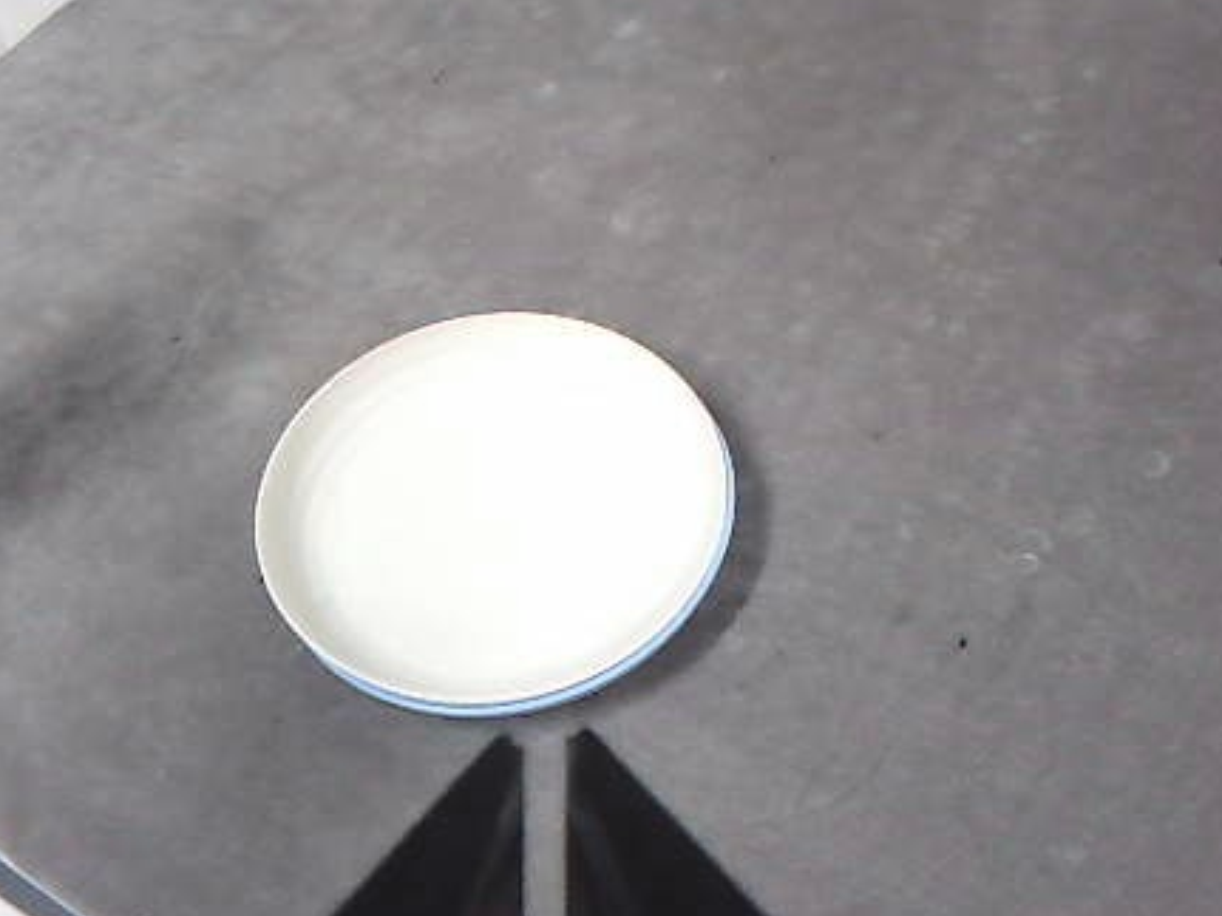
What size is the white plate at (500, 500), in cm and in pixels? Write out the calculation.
Physical span ≈ 19.9 cm
Opposite edges: (303, 641), (685, 386)
Apparent span = √((685 - 303)² + (641 - 386)²) = 459 px
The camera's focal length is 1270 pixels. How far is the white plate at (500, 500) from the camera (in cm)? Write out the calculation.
Distance from the camera = focal length × physical span / apparent span = 1270 × 19.9 / 459 = 55.1 cm
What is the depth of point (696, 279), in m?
0.639
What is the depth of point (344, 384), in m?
0.611
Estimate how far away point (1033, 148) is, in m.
0.648
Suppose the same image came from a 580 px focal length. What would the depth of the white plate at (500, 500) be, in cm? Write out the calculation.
Distance from the camera = focal length × physical span / apparent span = 580 × 19.9 / 459 = 25.1 cm
